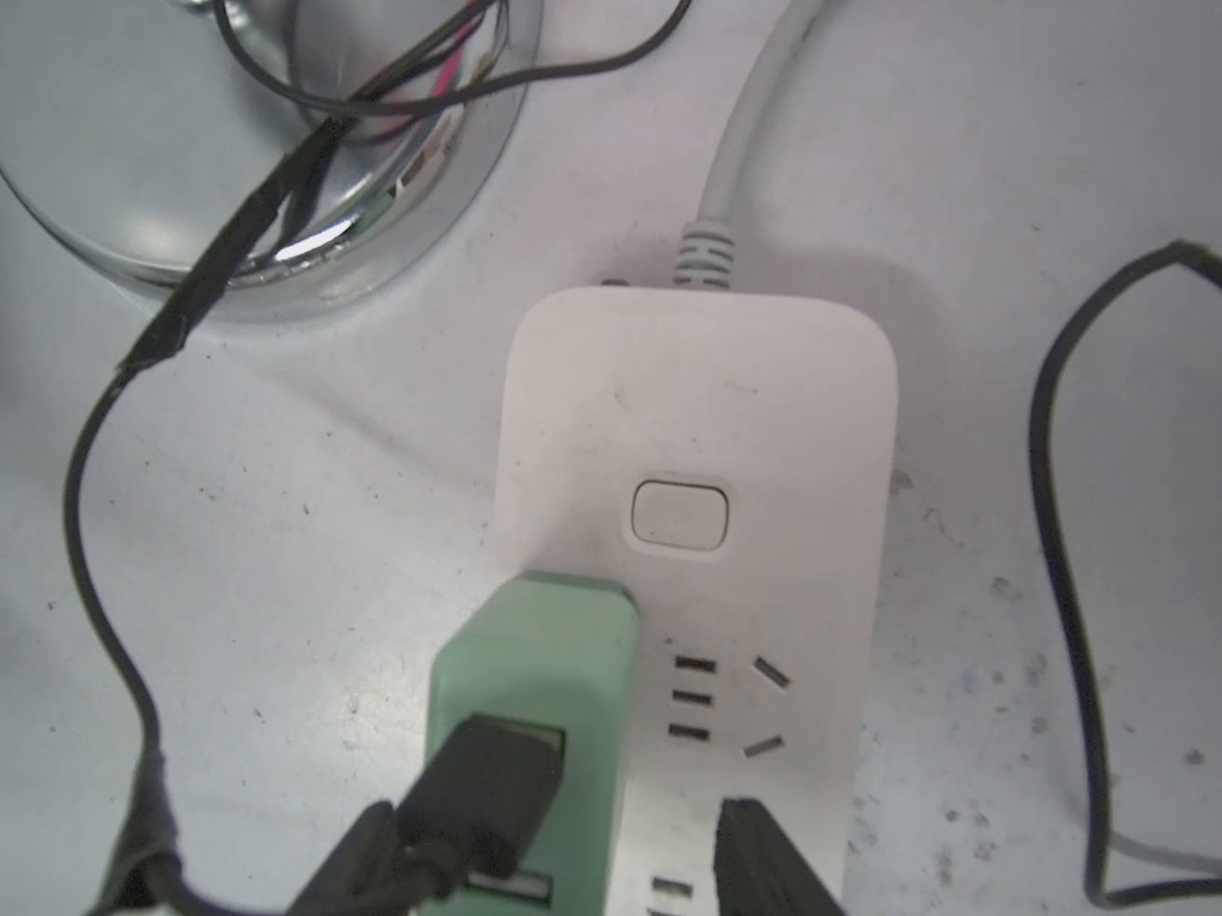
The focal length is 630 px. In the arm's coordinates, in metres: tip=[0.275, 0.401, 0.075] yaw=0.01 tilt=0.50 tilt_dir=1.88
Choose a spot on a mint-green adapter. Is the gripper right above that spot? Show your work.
Mint-green adapter: pixel (527, 654)
Where the gripper would land: (577, 834)
Gap right in the image ~ -0.006 m
Gap up in the image ~ 0.028 m
Image right, in the arm's axes = (cos(yaw), sin(yaw)) = (cos(0.01), sin(0.01)) = (1.000, 0.010)
Image up, in the arm's axes = (-sin(yaw), cos(yaw)) = (-0.010, 1.000)
Move = gap right * image right + gap up * image up = -0.006 * (1.000, 0.010) + 0.028 * (-0.010, 1.000) = (-0.006, 0.028) m
New position = tip + move = (0.275, 0.401) + (-0.006, 0.028) = (0.269, 0.429) m
Length of the move = sqrt((-0.006)**2 + 0.028**2) = 0.029 m
Lined up (within 0.02 m)? 0.029 >= 0.02, so no
